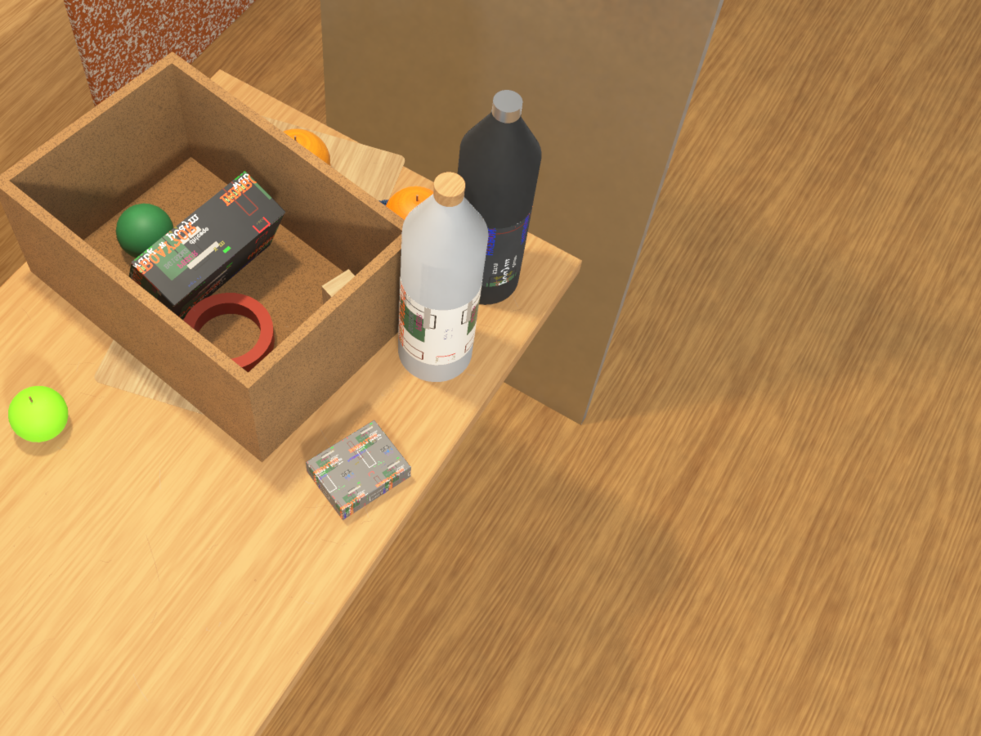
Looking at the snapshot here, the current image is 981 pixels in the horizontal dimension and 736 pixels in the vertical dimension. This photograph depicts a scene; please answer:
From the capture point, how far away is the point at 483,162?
1248mm

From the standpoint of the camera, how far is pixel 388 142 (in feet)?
6.472

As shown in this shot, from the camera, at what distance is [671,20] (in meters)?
1.466

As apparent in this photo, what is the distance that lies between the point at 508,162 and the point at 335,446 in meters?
0.362

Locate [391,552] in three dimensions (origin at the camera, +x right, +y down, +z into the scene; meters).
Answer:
(-0.179, 0.336, 2.184)

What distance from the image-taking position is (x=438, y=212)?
1.167 metres

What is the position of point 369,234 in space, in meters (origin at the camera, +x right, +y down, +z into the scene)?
(-0.136, -0.150, 1.348)

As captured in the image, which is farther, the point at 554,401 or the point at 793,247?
the point at 793,247

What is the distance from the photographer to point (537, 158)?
126.9 centimetres

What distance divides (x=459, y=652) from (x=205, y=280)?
3.308 feet

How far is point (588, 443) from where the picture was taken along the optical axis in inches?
91.68

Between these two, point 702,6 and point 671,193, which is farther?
point 671,193

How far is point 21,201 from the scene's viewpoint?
1270mm

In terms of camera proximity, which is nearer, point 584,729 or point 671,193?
point 584,729

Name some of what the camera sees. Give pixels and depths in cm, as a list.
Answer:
- bottle (441, 282): 121.9 cm

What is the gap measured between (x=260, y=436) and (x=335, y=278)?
228 millimetres

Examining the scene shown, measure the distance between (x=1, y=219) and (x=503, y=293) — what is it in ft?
2.837

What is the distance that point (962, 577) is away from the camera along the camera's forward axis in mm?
2254
